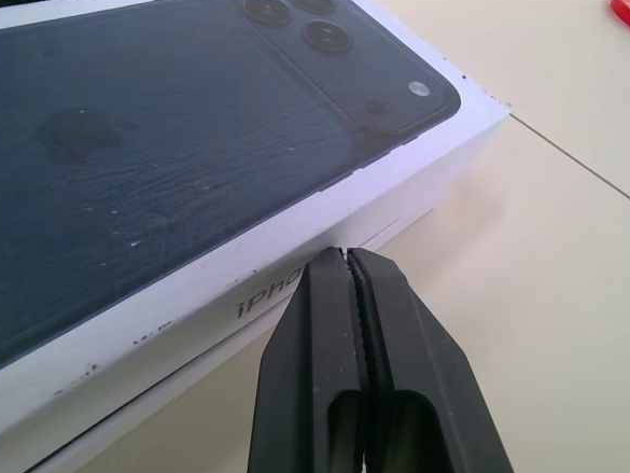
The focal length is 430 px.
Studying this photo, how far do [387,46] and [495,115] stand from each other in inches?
1.59

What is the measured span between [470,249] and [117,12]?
0.14m

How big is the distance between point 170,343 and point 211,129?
49 mm

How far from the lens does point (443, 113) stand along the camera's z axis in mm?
123

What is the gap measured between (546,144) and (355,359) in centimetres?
18.4

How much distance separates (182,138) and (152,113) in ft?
0.03

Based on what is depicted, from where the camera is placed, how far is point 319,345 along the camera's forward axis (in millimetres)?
64

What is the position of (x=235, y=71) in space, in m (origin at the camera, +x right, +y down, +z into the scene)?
(-0.021, -0.044, 0.112)

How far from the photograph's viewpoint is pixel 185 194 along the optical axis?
0.09 m

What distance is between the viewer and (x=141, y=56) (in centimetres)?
10.6

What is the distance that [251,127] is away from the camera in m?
0.10

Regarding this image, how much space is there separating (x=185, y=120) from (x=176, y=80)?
0.01 m

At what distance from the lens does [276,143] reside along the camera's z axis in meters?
0.10

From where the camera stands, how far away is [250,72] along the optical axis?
0.370 ft

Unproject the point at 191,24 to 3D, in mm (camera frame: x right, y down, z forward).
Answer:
(-35, -60, 119)

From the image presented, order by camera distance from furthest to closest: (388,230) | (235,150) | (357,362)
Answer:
1. (388,230)
2. (235,150)
3. (357,362)

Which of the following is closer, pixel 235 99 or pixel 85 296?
pixel 85 296

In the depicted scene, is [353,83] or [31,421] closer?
[31,421]

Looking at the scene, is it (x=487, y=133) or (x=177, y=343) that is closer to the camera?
(x=177, y=343)

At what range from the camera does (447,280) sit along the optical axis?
0.15m

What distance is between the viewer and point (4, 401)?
0.06 meters

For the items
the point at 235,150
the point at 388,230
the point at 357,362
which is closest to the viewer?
the point at 357,362

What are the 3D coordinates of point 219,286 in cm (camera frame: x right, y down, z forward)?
(-1.8, 0.9, 7.8)
